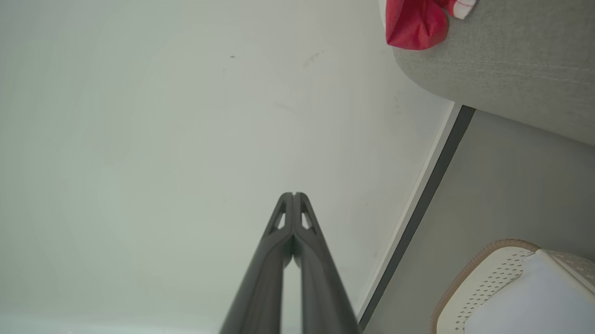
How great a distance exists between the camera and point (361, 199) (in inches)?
25.66

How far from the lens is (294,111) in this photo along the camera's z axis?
52.9 cm

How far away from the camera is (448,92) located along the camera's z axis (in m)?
0.29

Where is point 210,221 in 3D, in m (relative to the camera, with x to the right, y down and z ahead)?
(-0.250, 0.104, 0.664)

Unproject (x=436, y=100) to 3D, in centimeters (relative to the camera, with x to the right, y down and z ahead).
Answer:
(33.9, -20.6, 53.3)

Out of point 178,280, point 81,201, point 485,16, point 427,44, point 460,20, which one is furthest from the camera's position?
point 178,280

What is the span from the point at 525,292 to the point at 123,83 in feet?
2.85

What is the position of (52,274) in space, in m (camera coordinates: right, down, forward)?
(-0.825, 0.301, 0.728)

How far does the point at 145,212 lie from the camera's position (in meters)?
0.64

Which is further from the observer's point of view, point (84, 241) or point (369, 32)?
point (84, 241)

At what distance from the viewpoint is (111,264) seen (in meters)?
0.72

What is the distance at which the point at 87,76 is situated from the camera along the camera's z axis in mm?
470

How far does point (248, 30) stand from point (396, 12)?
33.9cm

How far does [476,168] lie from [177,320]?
112.8 centimetres

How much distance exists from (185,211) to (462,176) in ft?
2.51

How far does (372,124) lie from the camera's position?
0.55m

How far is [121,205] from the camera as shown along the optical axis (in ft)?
2.05

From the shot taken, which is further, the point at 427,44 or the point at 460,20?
the point at 427,44

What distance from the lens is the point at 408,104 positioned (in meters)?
0.53

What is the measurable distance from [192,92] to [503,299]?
2.391 ft

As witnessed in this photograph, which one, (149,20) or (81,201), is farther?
(81,201)

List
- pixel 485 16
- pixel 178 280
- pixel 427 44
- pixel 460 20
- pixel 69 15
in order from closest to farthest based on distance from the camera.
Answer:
pixel 485 16 → pixel 460 20 → pixel 427 44 → pixel 69 15 → pixel 178 280

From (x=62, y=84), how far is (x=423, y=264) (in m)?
1.05
